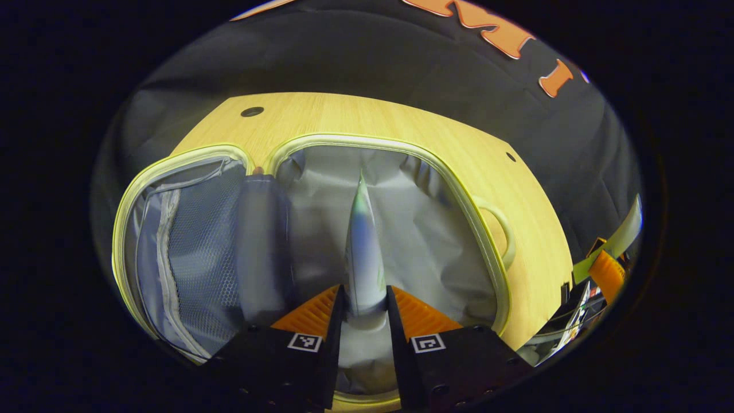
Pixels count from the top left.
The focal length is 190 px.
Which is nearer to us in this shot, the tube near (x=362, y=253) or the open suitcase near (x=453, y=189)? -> The tube.
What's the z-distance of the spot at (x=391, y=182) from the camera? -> Approx. 26.3 centimeters.
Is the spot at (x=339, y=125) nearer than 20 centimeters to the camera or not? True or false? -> False.
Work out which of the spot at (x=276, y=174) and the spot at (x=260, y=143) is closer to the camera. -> The spot at (x=276, y=174).
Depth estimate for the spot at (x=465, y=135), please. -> Approx. 51.6 centimeters.
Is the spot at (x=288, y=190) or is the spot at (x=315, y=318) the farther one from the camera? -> The spot at (x=288, y=190).
